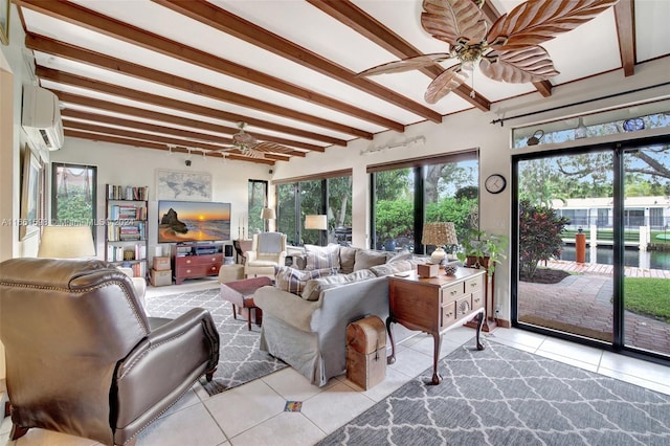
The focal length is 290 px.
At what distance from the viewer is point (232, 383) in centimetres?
231

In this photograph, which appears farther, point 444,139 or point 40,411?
point 444,139

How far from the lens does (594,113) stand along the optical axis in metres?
2.96

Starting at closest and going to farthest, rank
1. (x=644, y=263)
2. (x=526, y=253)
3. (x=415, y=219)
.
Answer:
(x=644, y=263), (x=526, y=253), (x=415, y=219)

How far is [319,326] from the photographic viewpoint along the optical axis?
2.19m

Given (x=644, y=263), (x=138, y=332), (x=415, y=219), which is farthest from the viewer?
(x=415, y=219)

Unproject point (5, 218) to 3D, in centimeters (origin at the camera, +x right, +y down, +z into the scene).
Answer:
(-204, -3, 180)

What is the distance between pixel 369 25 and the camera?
2027 mm

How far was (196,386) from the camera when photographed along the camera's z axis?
2.27 metres

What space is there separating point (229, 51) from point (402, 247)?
11.4 feet

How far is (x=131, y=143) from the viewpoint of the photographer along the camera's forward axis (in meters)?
5.41

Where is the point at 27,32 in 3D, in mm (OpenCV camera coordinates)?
(-2350, -1453, 2230)

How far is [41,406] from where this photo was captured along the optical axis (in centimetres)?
156

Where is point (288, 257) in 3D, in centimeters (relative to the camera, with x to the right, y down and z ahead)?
(-93, 68, 585)

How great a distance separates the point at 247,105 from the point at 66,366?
2.91 metres

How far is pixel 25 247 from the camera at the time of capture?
2234 millimetres

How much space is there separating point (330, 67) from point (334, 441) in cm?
284

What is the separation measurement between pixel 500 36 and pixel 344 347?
92.1 inches

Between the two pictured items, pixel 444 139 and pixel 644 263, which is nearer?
pixel 644 263

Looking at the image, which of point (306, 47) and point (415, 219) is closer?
point (306, 47)

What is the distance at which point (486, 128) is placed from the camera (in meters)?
3.64

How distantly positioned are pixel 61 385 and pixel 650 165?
473 centimetres

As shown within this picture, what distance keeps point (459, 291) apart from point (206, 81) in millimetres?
3214
